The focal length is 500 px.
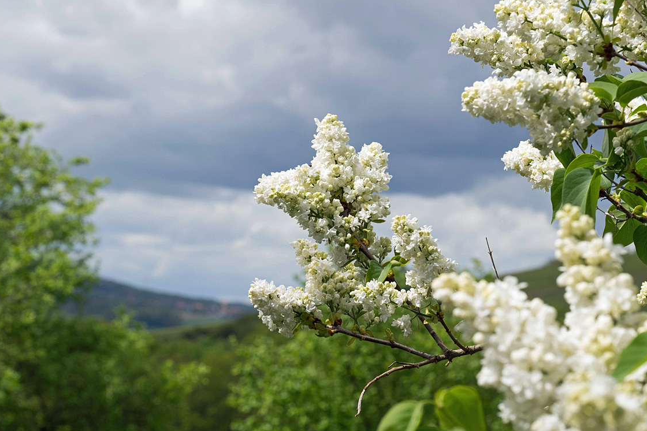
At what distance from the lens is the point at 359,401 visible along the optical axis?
227cm

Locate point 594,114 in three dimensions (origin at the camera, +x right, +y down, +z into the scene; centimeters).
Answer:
(97, -36, 180)

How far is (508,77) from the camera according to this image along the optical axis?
288cm

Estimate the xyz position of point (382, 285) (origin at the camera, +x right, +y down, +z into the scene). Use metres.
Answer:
(0.31, 0.37, 2.66)

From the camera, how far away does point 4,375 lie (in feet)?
58.7

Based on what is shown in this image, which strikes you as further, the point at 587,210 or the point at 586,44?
the point at 586,44

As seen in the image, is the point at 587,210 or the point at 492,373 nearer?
the point at 492,373

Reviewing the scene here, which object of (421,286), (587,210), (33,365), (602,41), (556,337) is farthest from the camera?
(33,365)

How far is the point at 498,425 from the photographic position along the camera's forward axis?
17617 millimetres

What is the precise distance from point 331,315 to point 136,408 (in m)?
25.4

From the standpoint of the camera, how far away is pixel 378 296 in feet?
8.73

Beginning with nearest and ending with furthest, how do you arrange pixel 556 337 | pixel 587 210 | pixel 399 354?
pixel 556 337 < pixel 587 210 < pixel 399 354

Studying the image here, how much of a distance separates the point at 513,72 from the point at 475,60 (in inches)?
9.5

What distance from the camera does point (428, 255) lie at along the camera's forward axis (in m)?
2.58

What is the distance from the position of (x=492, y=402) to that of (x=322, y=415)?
7.10 metres

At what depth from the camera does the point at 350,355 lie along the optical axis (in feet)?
64.3

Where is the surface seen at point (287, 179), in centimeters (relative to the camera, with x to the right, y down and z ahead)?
(-20, -20, 287)

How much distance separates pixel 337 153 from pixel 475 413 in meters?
1.91

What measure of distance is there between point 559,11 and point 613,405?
192cm

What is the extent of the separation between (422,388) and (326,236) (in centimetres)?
1786

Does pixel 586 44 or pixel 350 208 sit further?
pixel 350 208

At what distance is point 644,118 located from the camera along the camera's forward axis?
1909 millimetres

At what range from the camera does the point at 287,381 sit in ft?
63.1
